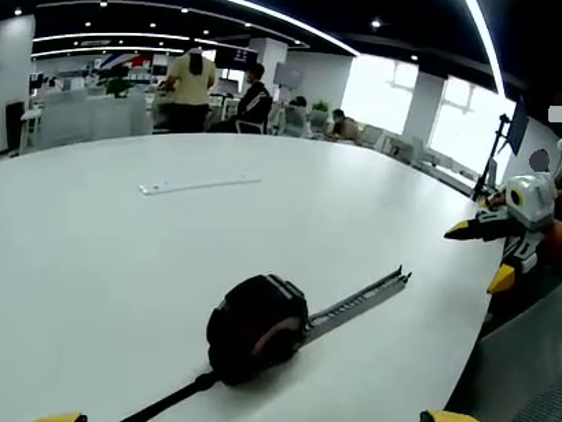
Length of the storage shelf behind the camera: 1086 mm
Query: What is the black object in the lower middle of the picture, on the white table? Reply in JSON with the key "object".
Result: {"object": "tape measure"}
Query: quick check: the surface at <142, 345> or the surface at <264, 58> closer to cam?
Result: the surface at <142, 345>
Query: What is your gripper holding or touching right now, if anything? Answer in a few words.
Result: Nothing, it's empty.
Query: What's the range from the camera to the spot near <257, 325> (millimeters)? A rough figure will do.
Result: 197 millimeters
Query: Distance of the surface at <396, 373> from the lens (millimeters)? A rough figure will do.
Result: 253 millimeters
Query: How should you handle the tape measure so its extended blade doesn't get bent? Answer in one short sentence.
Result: Grip it gently by its black case and keep clear of the extended blade.
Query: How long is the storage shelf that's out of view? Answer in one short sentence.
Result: The storage shelf is 1086 mm long.
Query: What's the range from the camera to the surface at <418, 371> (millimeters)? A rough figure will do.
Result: 257 millimeters
